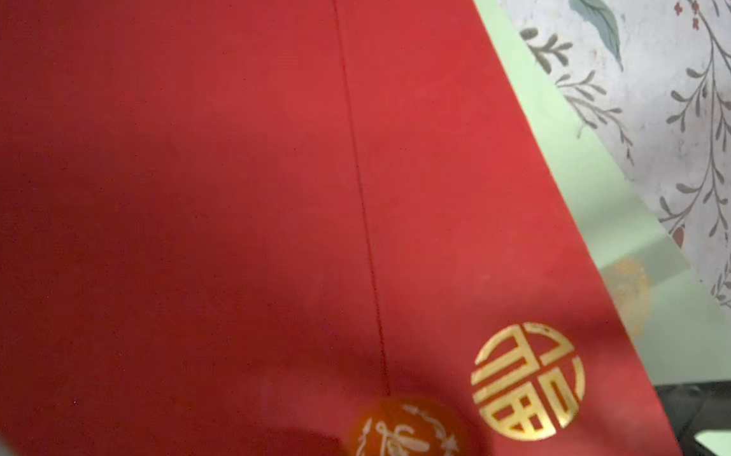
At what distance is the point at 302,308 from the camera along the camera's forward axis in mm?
85

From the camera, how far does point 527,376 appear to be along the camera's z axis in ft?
0.30

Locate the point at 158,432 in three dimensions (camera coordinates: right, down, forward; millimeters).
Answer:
(-34, 33, 78)

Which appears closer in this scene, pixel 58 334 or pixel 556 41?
pixel 58 334

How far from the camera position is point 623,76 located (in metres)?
0.12

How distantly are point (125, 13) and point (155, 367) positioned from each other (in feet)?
0.18

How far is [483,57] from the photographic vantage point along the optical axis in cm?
10.0

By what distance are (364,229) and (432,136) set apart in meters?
0.02

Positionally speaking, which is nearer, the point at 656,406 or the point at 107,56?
the point at 107,56

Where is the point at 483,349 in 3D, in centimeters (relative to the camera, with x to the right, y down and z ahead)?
(2.7, 2.6, 9.2)

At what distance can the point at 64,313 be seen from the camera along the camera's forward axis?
7.6cm

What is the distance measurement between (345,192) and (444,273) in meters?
0.03

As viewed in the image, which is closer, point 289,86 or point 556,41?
point 289,86

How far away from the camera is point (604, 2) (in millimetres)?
117

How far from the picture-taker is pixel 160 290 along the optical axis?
0.08 m

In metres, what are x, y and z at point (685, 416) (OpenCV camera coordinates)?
(0.086, 0.048, 0.101)

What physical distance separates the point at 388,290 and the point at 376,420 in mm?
25

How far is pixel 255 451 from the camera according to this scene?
8.1cm

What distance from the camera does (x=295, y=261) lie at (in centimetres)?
8.5

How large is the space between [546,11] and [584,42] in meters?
0.01
